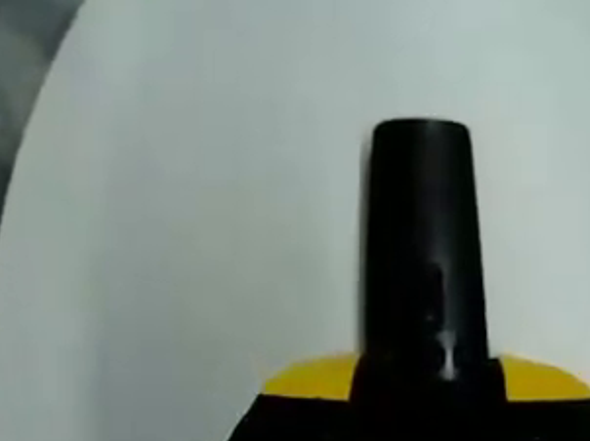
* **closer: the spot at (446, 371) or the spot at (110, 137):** spot at (446, 371)
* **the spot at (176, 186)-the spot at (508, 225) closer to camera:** spot at (508, 225)
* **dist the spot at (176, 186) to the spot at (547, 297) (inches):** 6.1
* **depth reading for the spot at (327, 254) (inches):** 5.9
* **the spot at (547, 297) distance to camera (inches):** 4.8
